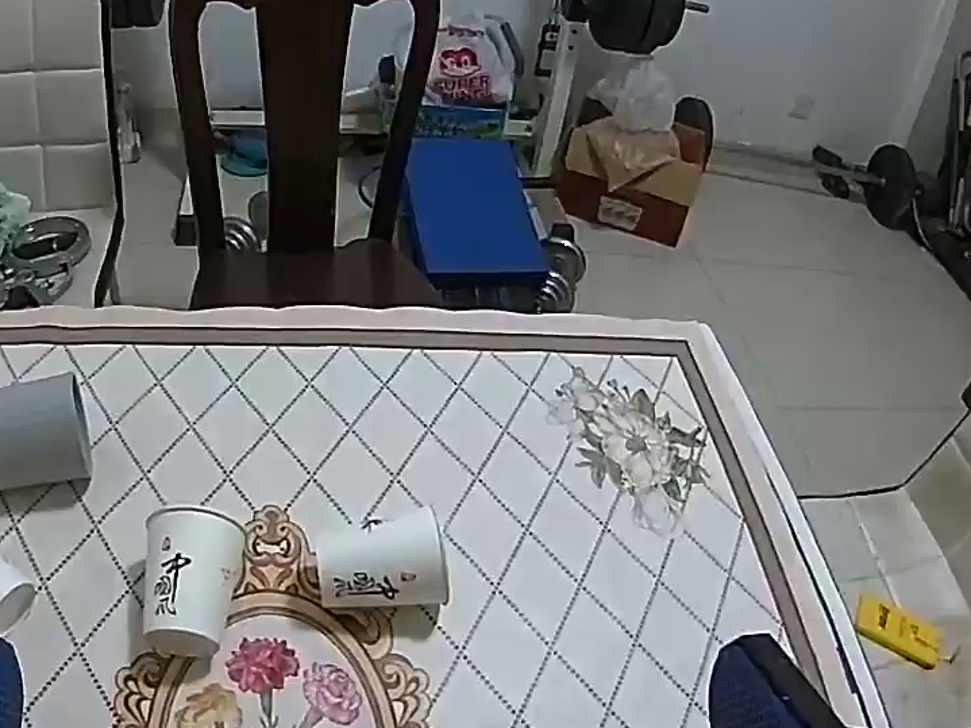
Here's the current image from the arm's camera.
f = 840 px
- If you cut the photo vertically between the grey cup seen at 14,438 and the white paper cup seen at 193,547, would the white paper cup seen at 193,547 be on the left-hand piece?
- No
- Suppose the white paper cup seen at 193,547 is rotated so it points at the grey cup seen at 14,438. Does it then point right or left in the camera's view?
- Left
